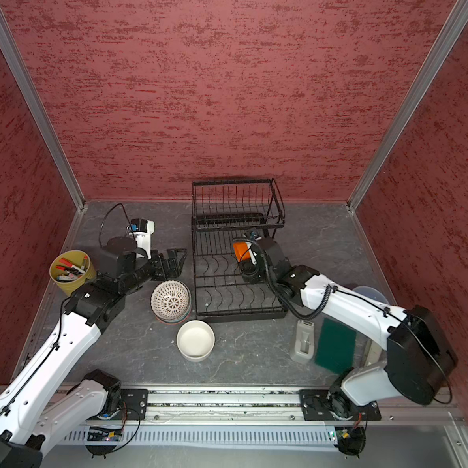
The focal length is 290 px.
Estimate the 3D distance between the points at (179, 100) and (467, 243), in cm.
89.8
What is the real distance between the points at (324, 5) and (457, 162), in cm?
54.2
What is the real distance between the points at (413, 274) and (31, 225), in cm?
124.8
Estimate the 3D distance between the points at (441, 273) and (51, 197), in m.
1.285
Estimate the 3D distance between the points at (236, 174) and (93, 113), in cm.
56.4
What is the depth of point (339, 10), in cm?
74.0
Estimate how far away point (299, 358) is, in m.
0.807
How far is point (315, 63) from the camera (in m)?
0.834
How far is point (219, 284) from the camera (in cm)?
99.3
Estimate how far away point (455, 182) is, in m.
0.774
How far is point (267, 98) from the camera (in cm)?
91.1
